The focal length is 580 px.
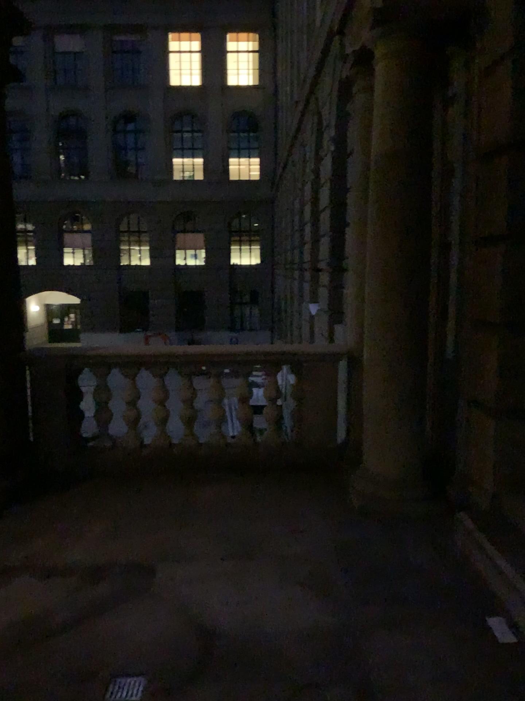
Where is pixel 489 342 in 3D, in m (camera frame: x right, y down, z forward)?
(1.44, 0.00, 3.66)

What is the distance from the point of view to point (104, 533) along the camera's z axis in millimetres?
3559

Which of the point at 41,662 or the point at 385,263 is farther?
the point at 385,263

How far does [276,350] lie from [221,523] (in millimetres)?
1439

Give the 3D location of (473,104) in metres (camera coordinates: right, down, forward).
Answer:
(1.28, -1.44, 3.50)

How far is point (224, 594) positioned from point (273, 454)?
181cm

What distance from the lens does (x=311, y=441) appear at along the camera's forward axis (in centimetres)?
461

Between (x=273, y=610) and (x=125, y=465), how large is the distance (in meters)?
2.22

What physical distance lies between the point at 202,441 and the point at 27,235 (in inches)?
83.3

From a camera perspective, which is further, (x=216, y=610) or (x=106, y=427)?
(x=106, y=427)

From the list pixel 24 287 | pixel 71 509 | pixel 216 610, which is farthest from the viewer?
pixel 24 287

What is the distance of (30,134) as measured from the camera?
459 centimetres

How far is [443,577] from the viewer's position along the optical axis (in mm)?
3031

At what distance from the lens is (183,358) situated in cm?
458

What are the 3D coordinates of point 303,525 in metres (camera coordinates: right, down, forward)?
(0.27, 1.15, 3.66)

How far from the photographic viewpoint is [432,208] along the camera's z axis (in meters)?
4.29

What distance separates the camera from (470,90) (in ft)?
11.5

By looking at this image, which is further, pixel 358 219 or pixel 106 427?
pixel 106 427

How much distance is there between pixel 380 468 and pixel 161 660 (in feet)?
6.34

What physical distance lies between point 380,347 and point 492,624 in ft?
5.61

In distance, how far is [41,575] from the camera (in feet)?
10.2

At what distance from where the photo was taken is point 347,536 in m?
3.51

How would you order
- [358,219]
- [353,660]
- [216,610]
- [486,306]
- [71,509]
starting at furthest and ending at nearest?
[358,219] > [71,509] > [486,306] > [216,610] > [353,660]
